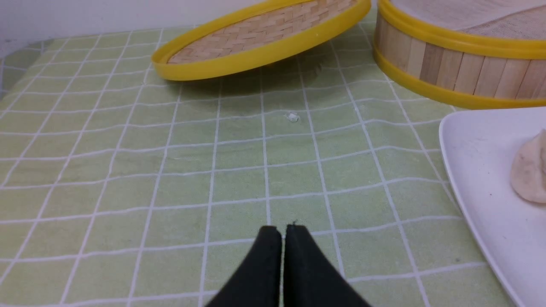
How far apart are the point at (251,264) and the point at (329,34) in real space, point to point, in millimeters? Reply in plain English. Straight-line distance, the point at (251,264) to the point at (329,34): 309 millimetres.
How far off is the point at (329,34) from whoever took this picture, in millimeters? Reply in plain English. Measured from the camera, the point at (329,34) is 359 millimetres away.
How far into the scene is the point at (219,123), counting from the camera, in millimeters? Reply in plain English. The estimated depth of the point at (219,123) from the camera is 399 millimetres.
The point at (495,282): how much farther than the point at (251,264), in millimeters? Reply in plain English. The point at (495,282) is farther from the camera than the point at (251,264) by 157 millimetres.
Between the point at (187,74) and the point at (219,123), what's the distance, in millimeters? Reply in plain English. The 3D distance between the point at (187,74) and the point at (219,123) comes to 58 millimetres.
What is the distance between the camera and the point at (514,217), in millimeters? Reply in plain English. From where the picture was taken, the point at (514,217) is about 279 millimetres away.
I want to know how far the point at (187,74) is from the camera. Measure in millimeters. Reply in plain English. The depth of the point at (187,74) is 379 millimetres.
